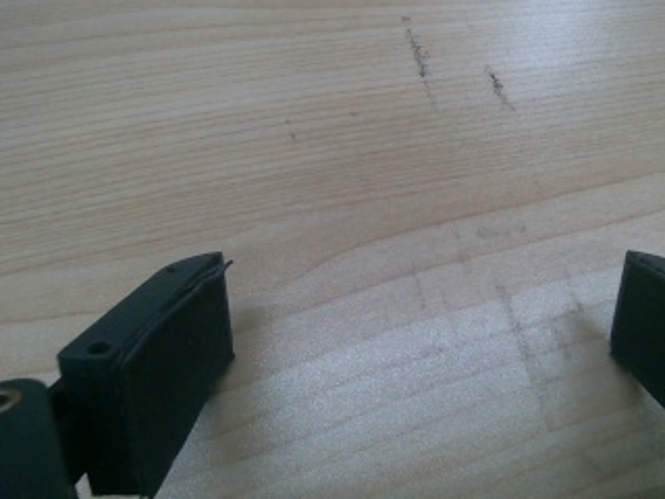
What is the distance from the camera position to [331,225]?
115 millimetres

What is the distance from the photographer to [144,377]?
0.209 feet

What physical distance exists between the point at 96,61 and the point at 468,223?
128 millimetres

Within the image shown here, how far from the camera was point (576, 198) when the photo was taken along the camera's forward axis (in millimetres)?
112

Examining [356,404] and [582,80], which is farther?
[582,80]

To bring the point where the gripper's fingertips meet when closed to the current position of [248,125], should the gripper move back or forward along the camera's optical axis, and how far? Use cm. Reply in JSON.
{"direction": "forward", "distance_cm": 2.1}

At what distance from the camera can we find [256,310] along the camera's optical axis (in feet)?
0.349

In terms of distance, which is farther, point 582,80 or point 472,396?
point 582,80

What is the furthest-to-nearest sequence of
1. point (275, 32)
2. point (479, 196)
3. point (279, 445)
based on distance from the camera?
point (275, 32)
point (479, 196)
point (279, 445)

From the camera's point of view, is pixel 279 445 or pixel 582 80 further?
pixel 582 80

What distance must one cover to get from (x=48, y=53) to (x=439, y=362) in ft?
0.514

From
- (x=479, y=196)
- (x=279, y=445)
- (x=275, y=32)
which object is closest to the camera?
(x=279, y=445)

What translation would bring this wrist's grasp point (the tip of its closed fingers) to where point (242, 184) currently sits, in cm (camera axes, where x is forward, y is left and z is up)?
(1.2, 4.4, 2.5)

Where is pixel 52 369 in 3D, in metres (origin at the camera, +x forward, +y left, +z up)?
(0.104, 0.061, -0.026)

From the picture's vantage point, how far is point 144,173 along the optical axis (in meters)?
0.128

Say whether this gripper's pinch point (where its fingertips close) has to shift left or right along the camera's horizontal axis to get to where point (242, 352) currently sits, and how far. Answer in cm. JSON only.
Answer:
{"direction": "left", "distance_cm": 4.0}

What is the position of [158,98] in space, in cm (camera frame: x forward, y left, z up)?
(14.1, 5.2, 4.6)

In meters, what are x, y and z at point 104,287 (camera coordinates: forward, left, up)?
(0.113, 0.054, -0.009)

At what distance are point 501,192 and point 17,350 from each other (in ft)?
0.397

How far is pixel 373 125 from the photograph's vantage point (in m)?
0.129

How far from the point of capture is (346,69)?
14.1 cm

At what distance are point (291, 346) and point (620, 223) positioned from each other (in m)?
0.087

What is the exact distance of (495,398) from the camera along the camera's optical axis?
0.092m

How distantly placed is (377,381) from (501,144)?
0.074m

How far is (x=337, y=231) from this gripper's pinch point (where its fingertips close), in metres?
0.022

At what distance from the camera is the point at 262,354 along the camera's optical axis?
10.1 centimetres

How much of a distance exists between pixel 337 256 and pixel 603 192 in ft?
0.236
